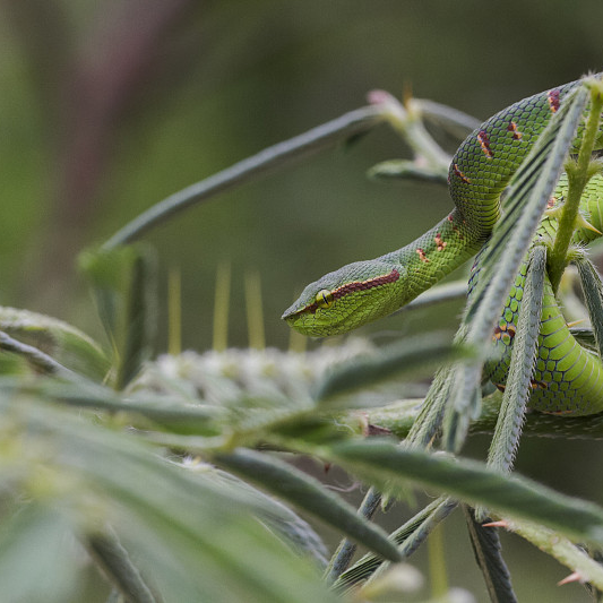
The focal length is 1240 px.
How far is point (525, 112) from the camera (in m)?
0.359
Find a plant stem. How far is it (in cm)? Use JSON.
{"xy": [577, 181], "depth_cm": 26.9}
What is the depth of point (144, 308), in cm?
23.2
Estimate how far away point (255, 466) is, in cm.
23.9
